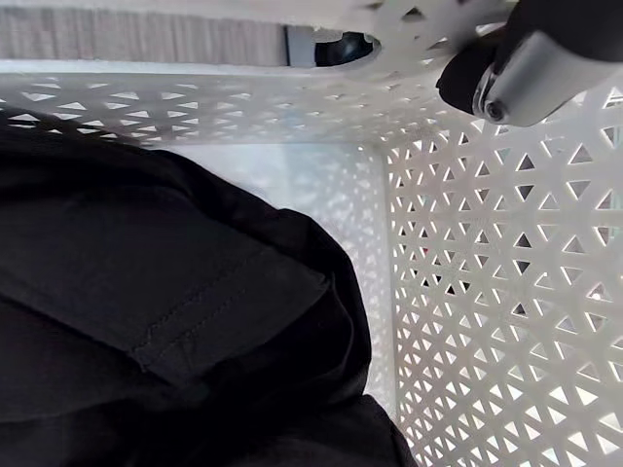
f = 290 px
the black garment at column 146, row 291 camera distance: 3.5 in.
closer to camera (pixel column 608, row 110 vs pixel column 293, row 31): Pixel column 293, row 31.
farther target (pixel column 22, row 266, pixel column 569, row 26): Pixel column 22, row 266.
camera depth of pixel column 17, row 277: 2.9 in.
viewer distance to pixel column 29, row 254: 2.9 in.
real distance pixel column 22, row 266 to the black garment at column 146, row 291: 1.1 in.
